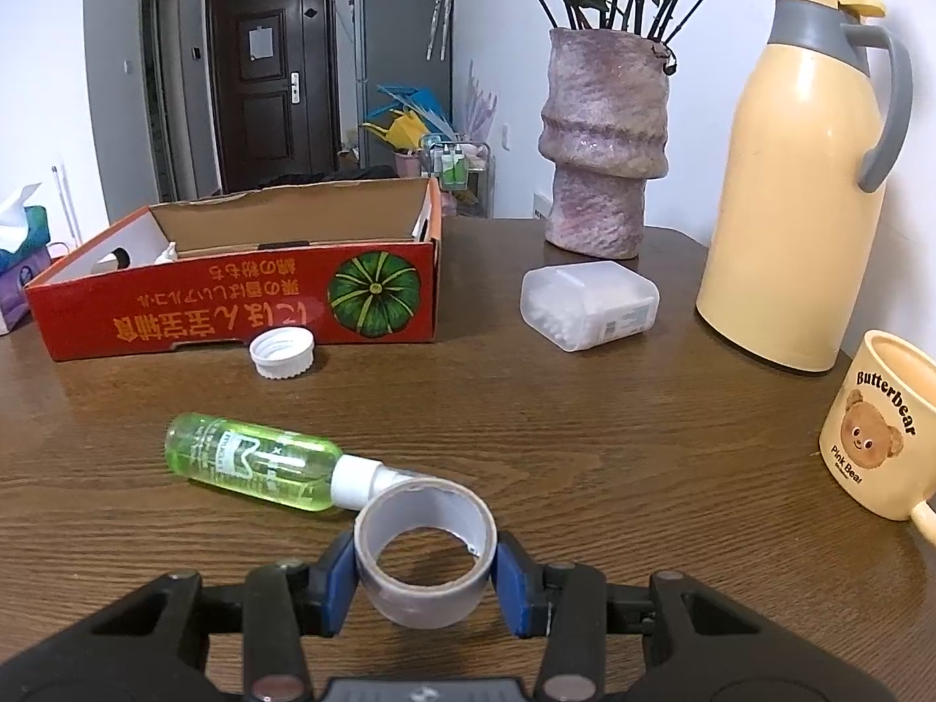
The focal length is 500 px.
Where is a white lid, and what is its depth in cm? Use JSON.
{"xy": [281, 355], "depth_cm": 30.0}
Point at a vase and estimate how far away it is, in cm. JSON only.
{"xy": [604, 138], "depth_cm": 39.7}
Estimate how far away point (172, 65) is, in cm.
281.0
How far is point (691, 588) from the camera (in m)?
0.081
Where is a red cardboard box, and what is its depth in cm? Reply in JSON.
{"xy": [341, 258], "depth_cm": 29.5}
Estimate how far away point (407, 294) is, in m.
0.312
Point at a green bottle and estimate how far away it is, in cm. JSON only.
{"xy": [292, 469], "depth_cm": 20.0}
